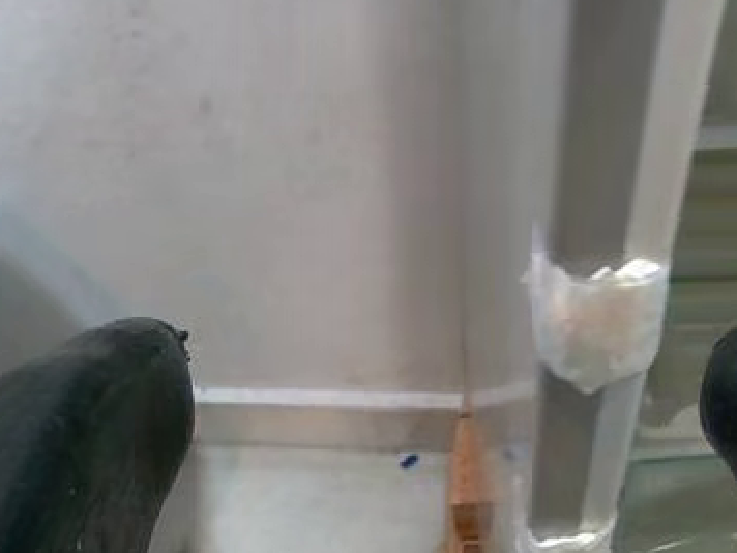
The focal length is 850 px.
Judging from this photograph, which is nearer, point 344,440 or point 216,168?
point 216,168

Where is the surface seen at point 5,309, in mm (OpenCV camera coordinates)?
(-377, 36, 887)

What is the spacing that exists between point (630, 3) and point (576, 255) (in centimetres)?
6.3

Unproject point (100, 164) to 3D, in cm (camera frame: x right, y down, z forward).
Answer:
(-23.5, -9.7, 75.3)

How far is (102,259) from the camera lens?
828 mm

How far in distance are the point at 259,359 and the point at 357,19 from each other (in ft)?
1.305

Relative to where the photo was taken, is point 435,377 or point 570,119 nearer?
point 570,119

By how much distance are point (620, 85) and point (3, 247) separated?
0.774 meters

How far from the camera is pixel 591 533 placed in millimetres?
290

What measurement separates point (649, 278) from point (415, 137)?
0.506 meters

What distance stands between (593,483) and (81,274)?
68.0cm

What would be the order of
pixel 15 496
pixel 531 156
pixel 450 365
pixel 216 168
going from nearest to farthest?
pixel 15 496, pixel 531 156, pixel 216 168, pixel 450 365

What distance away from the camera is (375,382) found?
2.968 feet

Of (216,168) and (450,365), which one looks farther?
(450,365)

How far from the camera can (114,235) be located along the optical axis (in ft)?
2.645

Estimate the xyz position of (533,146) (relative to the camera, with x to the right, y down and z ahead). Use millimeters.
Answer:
(41, -32, 209)

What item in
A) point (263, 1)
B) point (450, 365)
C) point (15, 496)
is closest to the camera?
point (15, 496)

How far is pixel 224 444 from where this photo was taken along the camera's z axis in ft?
3.263

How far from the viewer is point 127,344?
0.087m

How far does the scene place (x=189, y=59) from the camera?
67.7 centimetres

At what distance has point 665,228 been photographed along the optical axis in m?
0.202

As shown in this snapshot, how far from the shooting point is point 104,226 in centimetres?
80.0

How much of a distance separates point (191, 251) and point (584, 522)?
0.589m
